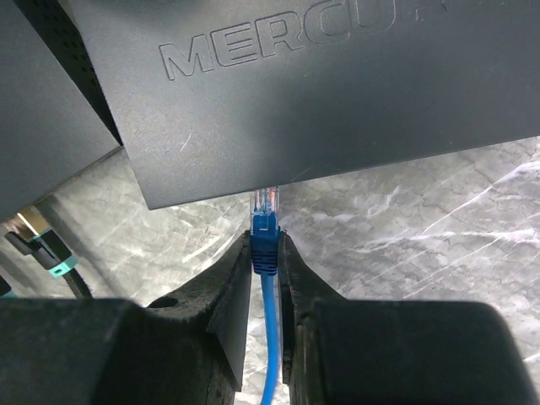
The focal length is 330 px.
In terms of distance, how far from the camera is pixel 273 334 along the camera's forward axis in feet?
0.549

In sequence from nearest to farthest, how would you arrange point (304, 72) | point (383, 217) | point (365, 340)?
point (365, 340) → point (304, 72) → point (383, 217)

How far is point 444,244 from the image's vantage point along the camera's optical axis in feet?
0.516

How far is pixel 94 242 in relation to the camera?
0.169 m

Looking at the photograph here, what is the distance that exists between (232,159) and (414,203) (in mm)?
86

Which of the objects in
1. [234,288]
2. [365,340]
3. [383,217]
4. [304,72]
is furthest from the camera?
[383,217]

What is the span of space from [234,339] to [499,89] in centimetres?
11.3

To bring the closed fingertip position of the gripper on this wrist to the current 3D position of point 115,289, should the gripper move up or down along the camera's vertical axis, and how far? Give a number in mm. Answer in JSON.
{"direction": "down", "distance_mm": 30}

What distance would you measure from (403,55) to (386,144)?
1.15 inches

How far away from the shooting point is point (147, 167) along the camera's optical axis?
0.405ft

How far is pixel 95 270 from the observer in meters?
0.176

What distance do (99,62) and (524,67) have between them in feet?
0.452

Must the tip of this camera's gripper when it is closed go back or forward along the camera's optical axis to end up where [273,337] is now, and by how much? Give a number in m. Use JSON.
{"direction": "forward", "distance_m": 0.019}

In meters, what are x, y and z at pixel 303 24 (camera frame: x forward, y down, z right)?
(0.103, -0.055, 0.008)

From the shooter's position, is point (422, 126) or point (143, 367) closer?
point (143, 367)

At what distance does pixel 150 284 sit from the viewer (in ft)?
0.581

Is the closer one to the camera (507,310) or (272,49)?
(272,49)

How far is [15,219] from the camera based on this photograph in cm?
14.6

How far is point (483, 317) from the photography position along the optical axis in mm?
33

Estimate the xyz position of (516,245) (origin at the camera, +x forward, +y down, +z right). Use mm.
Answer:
(155, 21, 114)

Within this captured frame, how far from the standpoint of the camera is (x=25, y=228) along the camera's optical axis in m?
0.148

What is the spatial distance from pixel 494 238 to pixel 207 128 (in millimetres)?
139

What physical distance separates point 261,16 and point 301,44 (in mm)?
15

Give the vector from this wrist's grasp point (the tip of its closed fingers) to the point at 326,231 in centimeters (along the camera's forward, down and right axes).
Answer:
(0.9, -0.4, 2.9)

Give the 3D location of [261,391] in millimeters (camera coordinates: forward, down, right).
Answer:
(204, 118, -9)

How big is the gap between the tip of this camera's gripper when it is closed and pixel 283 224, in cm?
1.5

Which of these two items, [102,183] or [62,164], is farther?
[102,183]
